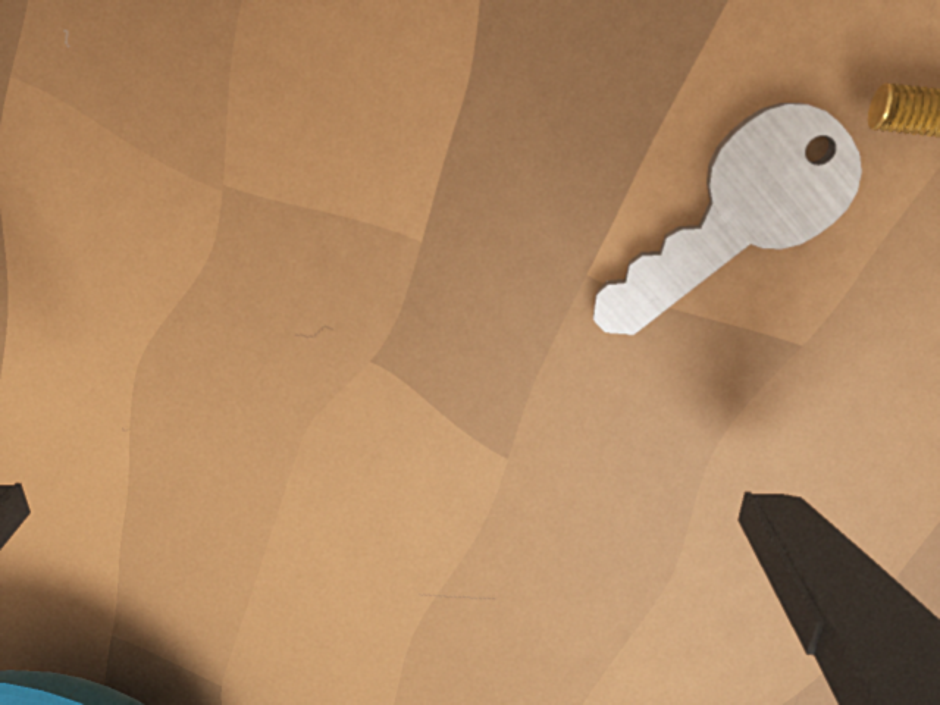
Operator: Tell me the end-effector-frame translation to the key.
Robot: Approximately 5.1 cm right, 4.0 cm up and 1.3 cm forward.
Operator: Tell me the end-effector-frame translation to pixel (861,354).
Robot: Approximately 7.2 cm right, 1.8 cm up and 1.2 cm forward.
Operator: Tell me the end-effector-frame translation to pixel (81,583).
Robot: Approximately 7.1 cm left, 4.6 cm down and 3.0 cm forward.
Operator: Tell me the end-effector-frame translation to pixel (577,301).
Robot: Approximately 3.0 cm right, 2.4 cm up and 1.9 cm forward.
